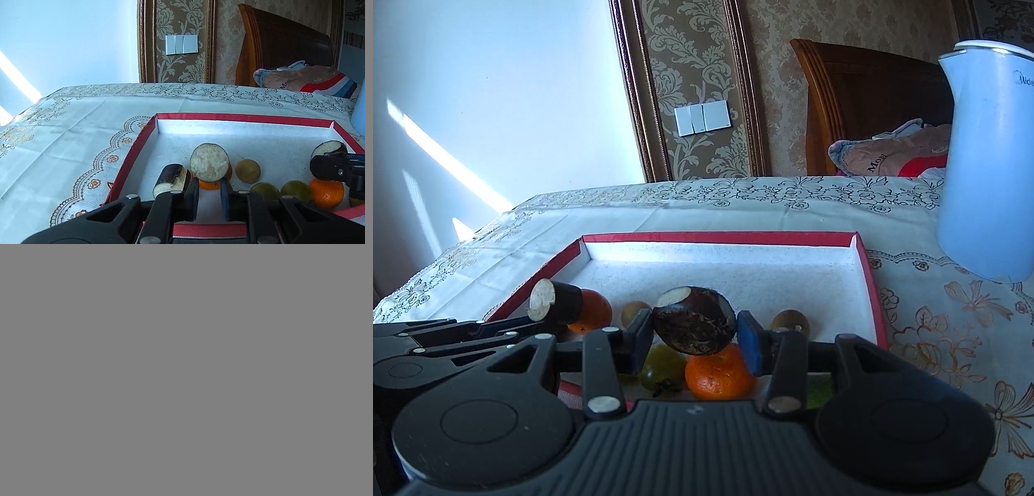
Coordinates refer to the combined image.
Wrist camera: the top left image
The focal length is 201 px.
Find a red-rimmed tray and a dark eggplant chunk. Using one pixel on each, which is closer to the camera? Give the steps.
Red-rimmed tray: at (238, 117), depth ≈ 31.6 cm
Dark eggplant chunk: at (210, 162), depth ≈ 15.6 cm
Compare the depths: 15.6 < 31.6
Closer to the camera: dark eggplant chunk
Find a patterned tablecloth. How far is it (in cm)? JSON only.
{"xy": [77, 127], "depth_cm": 33.2}
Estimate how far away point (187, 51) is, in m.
0.899
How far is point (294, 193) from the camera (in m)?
0.179
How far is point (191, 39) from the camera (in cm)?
88.1
